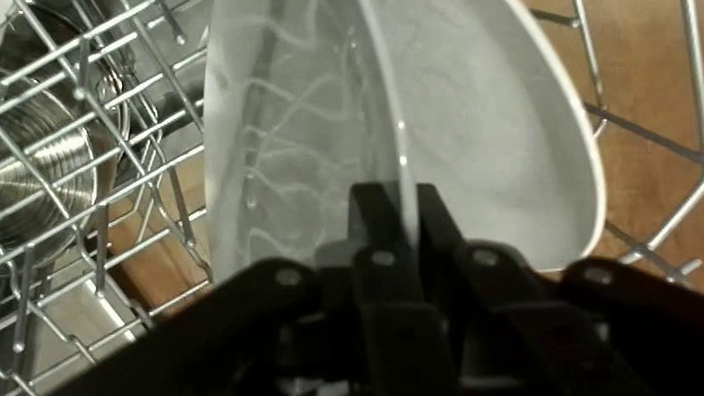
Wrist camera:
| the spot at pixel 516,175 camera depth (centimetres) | 26.6 |
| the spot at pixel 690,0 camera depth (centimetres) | 28.5 |
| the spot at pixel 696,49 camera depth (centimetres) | 29.5 |
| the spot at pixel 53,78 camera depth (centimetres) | 31.7 |
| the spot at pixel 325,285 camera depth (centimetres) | 12.7 |
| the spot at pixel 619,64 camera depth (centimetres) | 116.1 |
